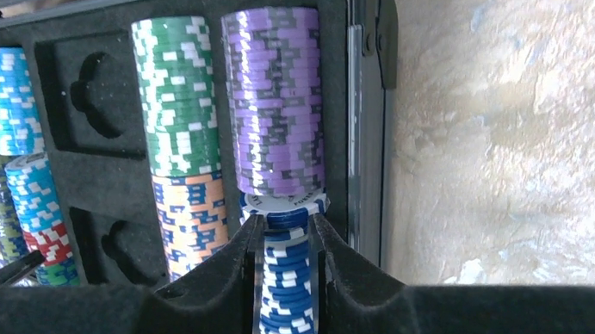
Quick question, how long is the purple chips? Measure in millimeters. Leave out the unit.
68
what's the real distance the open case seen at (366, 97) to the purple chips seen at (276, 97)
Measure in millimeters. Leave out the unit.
33
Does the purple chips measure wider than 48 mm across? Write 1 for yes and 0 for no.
0
